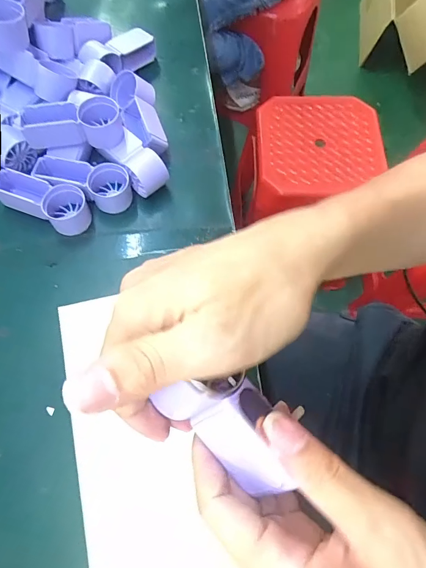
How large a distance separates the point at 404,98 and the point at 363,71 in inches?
8.53

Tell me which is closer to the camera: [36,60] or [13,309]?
[13,309]

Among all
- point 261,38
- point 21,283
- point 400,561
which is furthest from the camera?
point 261,38

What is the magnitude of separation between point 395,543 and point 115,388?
5.05 inches

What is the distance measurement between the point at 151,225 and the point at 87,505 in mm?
249

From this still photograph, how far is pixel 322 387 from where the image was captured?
0.470 m

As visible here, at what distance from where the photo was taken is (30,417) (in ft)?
1.045

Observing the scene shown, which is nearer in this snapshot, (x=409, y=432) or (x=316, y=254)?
(x=316, y=254)

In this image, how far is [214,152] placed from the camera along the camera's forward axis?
1.399 ft

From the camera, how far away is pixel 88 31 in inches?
17.30

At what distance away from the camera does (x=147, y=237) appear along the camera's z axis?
0.384m

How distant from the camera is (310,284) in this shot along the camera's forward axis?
17.8 centimetres

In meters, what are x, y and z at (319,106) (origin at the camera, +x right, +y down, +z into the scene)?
(0.242, -0.404, 0.879)

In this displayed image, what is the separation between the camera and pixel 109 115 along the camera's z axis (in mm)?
391

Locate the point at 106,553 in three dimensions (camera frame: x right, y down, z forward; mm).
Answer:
(-78, 196, 281)

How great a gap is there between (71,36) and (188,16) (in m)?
0.184

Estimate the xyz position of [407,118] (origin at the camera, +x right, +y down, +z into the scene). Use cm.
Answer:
(86.0, -73.0, 170.1)

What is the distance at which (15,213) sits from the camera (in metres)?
0.385

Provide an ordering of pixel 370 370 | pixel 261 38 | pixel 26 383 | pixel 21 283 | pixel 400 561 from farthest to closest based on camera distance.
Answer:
1. pixel 261 38
2. pixel 370 370
3. pixel 21 283
4. pixel 26 383
5. pixel 400 561

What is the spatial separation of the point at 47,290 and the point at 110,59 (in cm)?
27.8

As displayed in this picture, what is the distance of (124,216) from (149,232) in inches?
1.28

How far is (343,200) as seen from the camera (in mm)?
222

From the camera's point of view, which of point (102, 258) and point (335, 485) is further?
point (102, 258)
